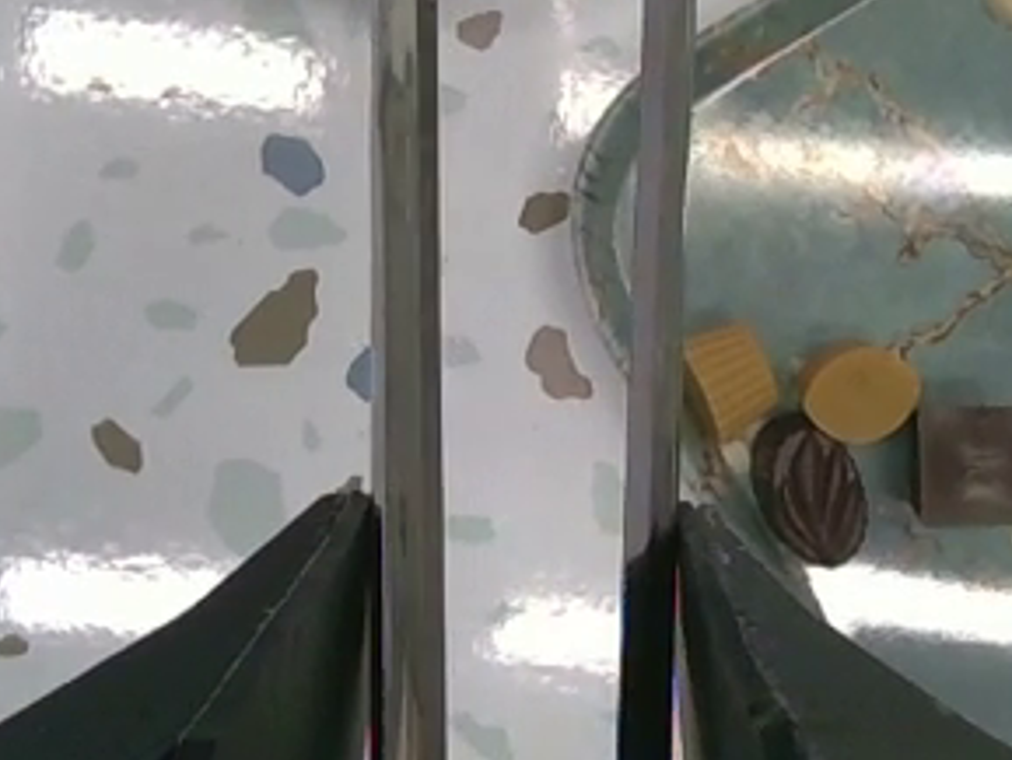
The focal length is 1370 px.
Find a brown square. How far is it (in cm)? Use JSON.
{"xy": [975, 450], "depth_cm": 30.3}
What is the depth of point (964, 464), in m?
0.303
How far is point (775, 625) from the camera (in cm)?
10.5
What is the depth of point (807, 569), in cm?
31.8
